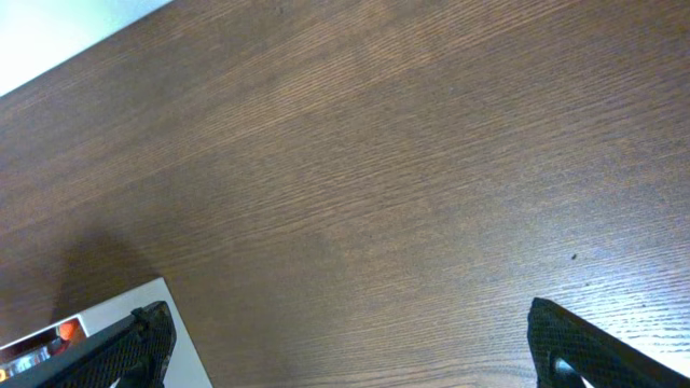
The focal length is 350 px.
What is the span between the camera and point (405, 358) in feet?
1.024

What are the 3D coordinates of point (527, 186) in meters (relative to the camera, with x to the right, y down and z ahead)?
(0.147, -0.005, 0.276)

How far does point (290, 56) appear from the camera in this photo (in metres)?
0.314

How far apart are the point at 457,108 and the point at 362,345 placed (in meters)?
0.225

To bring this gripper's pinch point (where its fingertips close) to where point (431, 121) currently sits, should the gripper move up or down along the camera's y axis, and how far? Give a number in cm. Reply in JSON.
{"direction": "up", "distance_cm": 9.4}

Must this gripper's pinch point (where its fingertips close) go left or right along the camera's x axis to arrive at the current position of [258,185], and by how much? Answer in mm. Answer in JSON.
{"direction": "left", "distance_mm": 79}

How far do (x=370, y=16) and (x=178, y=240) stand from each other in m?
0.285

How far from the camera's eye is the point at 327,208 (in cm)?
31.8

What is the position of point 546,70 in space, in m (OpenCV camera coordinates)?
(0.156, -0.093, 0.265)

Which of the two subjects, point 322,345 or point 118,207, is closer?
point 322,345

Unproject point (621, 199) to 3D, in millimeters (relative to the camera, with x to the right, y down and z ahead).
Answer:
(210, 5, 260)

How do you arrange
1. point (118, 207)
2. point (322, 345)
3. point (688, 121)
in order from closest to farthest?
point (688, 121), point (322, 345), point (118, 207)

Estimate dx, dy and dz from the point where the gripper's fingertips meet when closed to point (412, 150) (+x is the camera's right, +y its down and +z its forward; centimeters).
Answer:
(6.0, -7.1, 20.0)

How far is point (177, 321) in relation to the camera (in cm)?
36.5

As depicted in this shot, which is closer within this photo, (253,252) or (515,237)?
(515,237)

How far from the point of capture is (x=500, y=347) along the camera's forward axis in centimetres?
29.1

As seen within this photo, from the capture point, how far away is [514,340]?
0.944ft

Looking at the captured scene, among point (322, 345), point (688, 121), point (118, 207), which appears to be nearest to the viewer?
point (688, 121)

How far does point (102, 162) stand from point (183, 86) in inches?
5.11

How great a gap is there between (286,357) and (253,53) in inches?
11.51

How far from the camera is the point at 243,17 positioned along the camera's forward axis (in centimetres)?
32.2

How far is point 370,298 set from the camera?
1.036 feet

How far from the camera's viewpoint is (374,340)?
31.8cm

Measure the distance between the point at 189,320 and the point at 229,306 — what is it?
52mm

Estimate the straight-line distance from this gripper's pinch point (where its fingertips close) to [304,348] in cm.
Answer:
27.0

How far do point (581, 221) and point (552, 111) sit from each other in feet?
0.288
